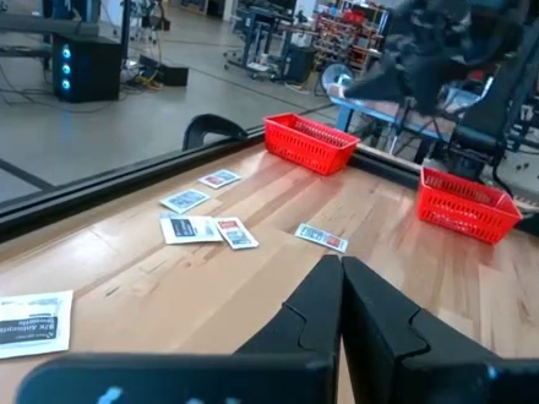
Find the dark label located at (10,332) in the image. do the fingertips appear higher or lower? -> Higher.
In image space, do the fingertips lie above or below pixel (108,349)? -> Above.
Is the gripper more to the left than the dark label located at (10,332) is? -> No.
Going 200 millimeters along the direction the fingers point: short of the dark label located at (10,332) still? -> No.
